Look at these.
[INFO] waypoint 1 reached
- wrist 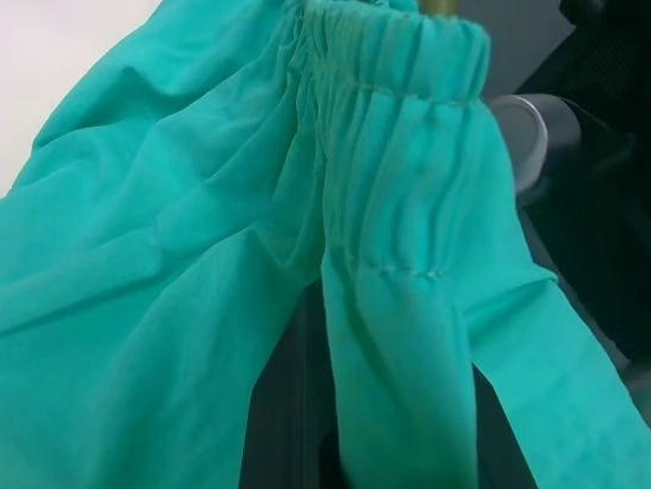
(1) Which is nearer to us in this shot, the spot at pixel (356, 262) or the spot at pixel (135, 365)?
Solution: the spot at pixel (356, 262)
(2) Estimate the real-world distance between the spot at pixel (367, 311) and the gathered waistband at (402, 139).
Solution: 0.9 inches
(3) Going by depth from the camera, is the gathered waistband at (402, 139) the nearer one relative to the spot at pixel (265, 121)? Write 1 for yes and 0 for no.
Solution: 1
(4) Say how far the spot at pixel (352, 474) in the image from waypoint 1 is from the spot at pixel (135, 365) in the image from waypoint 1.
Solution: 2.1 inches
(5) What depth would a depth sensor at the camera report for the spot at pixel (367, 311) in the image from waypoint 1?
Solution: 2.4 inches
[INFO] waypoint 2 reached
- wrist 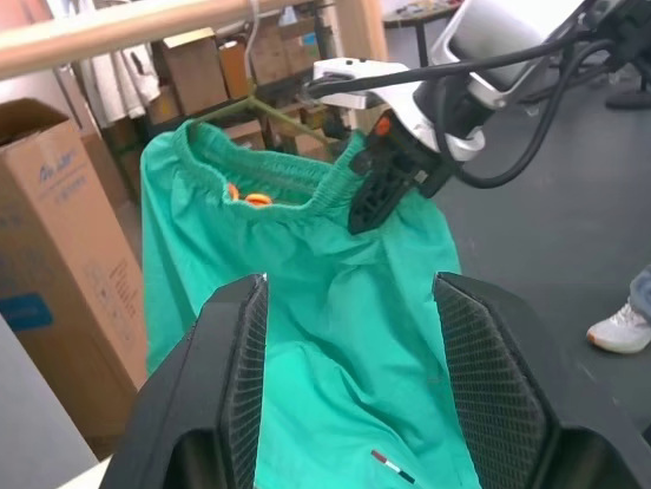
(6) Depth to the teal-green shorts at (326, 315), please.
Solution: 15.1 inches
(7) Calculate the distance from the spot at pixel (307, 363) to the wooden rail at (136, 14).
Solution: 11.2 inches
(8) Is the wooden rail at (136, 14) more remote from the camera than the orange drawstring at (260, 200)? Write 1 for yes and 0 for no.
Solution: 0
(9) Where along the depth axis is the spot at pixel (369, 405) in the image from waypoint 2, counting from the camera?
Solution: 14.3 inches
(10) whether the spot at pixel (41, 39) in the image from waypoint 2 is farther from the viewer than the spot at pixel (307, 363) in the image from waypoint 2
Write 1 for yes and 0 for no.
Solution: 0
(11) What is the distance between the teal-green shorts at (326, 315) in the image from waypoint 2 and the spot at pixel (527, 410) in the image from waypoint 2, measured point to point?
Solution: 12.7 inches
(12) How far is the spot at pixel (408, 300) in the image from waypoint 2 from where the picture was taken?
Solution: 13.3 inches
